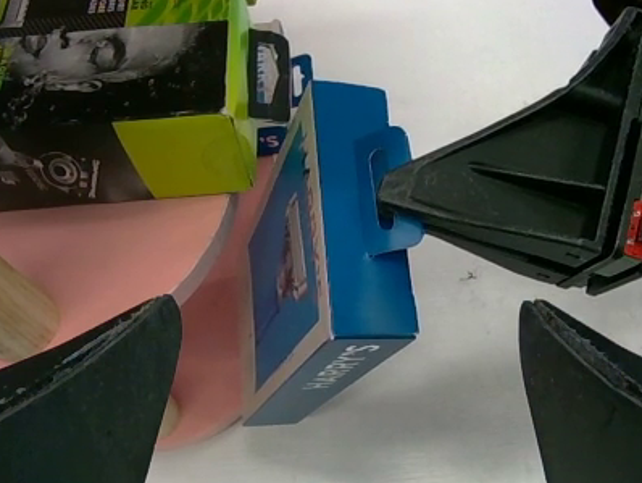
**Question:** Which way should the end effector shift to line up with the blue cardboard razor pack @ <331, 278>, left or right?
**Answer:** left

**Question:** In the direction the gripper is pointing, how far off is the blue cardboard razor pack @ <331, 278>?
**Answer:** 1.9 inches

